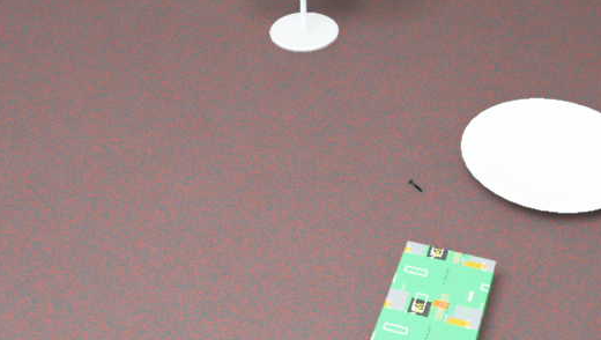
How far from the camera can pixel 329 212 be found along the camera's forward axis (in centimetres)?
111.9

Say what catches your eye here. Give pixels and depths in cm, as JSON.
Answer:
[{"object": "plate", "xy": [553, 155], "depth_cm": 118.0}]

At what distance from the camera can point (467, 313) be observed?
957mm

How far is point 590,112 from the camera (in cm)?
122.2

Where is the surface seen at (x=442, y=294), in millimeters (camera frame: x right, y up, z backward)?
(154, -135, -978)

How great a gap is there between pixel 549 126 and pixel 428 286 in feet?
1.19

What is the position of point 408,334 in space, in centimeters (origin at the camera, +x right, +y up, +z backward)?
(11.3, -17.2, -93.8)

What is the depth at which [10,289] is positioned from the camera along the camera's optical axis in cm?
103.9

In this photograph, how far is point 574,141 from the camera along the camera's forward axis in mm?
1200

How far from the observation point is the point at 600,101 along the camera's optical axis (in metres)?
1.27

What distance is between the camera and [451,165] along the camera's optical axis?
1.18 m

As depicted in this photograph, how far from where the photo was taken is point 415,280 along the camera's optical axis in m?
0.99
